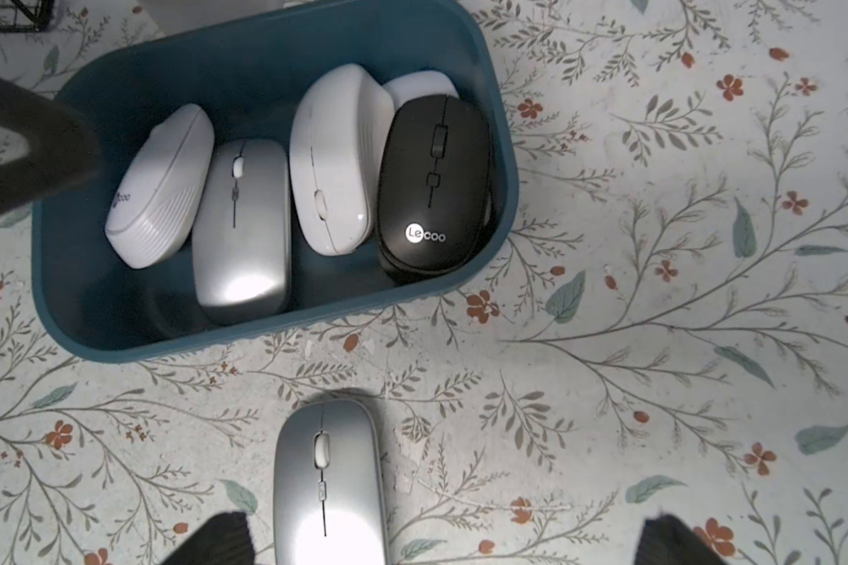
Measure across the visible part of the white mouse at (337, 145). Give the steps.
Real span ≈ 10.4 cm
Endpoints: (318, 252), (353, 64)
Span in pixels = √((353 − 318)² + (252 − 64)²) = 191 px
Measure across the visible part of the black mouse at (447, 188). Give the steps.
Real span ≈ 5.7 cm
Endpoints: (378, 186), (488, 190)
Span in pixels = √((488 − 378)² + (190 − 186)²) = 110 px
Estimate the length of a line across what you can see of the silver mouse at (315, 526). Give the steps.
Real span ≈ 5.5 cm
Endpoints: (274, 530), (384, 520)
Span in pixels = √((384 − 274)² + (530 − 520)²) = 110 px
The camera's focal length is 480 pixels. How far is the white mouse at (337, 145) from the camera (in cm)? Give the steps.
Depth = focal length × real span / span in pixels = 480 × 10.4 / 191 = 26.1 cm
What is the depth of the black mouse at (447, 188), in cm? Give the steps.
Depth = focal length × real span / span in pixels = 480 × 5.7 / 110 = 24.9 cm
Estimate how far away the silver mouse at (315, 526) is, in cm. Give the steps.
Depth = focal length × real span / span in pixels = 480 × 5.5 / 110 = 24.0 cm
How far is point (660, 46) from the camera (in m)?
0.316
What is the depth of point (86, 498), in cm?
27.0
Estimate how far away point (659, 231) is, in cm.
28.7
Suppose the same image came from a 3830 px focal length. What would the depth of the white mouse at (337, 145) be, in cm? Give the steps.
Depth = focal length × real span / span in pixels = 3830 × 10.4 / 191 = 208.5 cm
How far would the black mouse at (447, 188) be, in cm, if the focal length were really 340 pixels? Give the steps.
Depth = focal length × real span / span in pixels = 340 × 5.7 / 110 = 17.6 cm
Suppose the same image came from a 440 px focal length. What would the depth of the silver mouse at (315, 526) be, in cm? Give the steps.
Depth = focal length × real span / span in pixels = 440 × 5.5 / 110 = 22.0 cm
